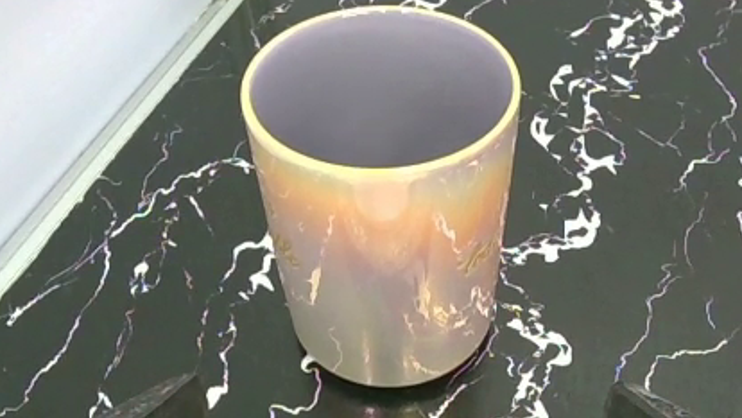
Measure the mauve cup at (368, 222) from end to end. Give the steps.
True size ≈ 13.6 cm
Edges: (354, 381), (388, 8)
Apparent size = √((388 - 354)² + (381 - 8)²) = 375 px
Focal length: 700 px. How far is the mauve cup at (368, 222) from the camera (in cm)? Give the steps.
Depth = focal length · true size / apparent size = 700 · 13.6 / 375 = 25.4 cm
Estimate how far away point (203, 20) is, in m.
0.53
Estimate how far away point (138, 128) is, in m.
0.38
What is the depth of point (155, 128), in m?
0.38
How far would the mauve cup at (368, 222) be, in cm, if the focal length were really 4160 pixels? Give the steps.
Depth = focal length · true size / apparent size = 4160 · 13.6 / 375 = 150.9 cm
